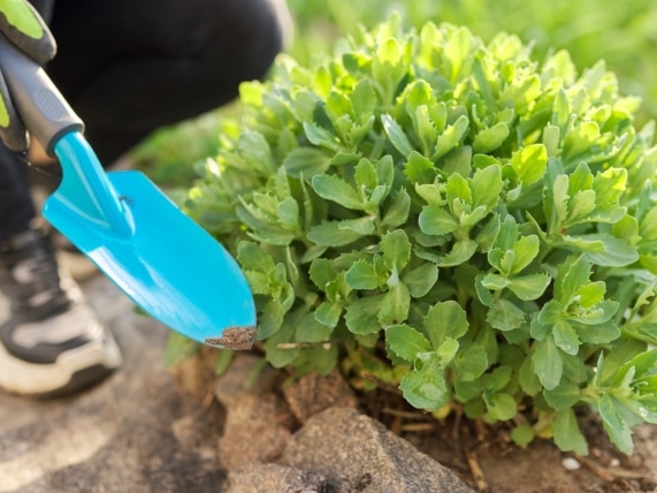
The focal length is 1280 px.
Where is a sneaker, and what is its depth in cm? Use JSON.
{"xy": [32, 321], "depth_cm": 98.0}
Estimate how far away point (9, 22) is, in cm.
82.7
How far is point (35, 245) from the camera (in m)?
1.00
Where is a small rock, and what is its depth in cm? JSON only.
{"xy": [251, 414], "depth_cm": 87.5}
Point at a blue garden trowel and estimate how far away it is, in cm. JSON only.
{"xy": [131, 221], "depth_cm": 87.9}
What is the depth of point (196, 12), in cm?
116.0
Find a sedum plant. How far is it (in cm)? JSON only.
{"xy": [466, 235], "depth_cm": 77.8}
